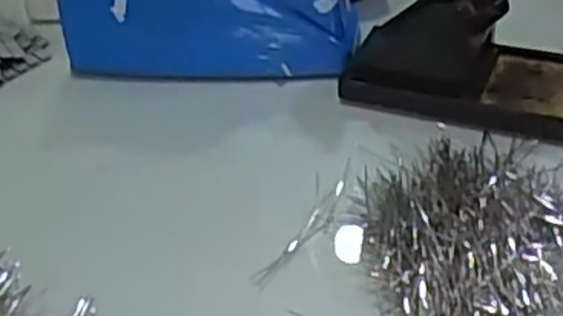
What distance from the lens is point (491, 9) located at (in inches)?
21.74

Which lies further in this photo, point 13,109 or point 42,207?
point 13,109

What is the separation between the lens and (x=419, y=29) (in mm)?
576

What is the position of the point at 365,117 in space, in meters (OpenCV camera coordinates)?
(0.057, -0.028, 0.593)

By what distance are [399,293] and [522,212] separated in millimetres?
93

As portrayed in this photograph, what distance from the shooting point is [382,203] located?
1.667 feet

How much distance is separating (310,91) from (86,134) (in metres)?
0.158

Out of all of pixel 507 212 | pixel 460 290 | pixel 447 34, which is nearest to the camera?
pixel 460 290

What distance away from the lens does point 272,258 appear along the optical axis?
48.7cm

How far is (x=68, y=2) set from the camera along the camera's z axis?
1.993 ft

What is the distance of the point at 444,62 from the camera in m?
0.587

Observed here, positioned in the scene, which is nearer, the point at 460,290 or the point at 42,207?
the point at 460,290

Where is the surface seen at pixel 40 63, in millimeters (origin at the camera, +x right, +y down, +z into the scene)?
(-185, -73, 662)

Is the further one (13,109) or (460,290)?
(13,109)

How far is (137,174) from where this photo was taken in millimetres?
560

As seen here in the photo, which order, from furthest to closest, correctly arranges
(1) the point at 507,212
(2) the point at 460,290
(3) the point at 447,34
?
1. (3) the point at 447,34
2. (1) the point at 507,212
3. (2) the point at 460,290

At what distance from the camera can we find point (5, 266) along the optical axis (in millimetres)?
465

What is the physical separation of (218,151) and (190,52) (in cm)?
9.1

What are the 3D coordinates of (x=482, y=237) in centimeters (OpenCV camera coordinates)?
(10.9, 4.3, 48.2)

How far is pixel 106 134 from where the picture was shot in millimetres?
588

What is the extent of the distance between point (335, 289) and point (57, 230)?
0.172 metres

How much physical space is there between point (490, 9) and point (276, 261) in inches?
8.37

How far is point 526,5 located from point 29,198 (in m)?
0.383
